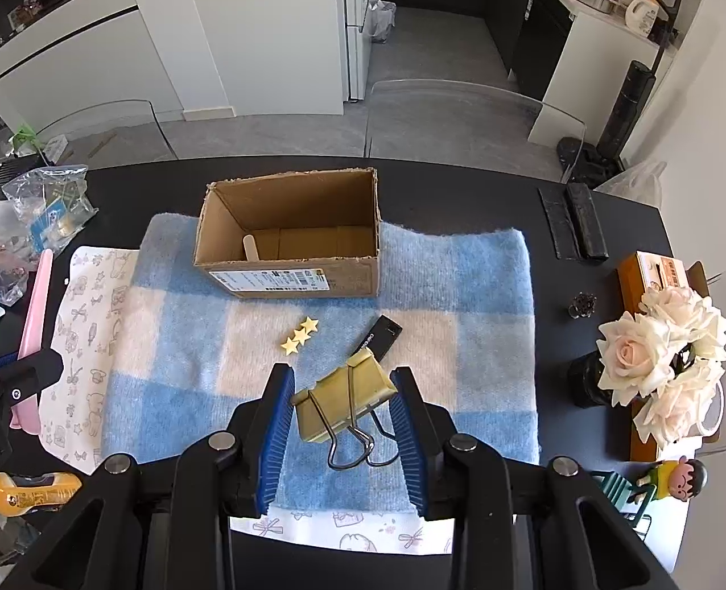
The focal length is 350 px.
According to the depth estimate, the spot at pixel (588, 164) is 1.34 m from the camera.
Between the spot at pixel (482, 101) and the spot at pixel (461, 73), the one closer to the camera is the spot at pixel (482, 101).
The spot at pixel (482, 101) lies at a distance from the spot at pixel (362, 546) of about 0.71 m.
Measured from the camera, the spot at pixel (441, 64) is 1.82 m away.
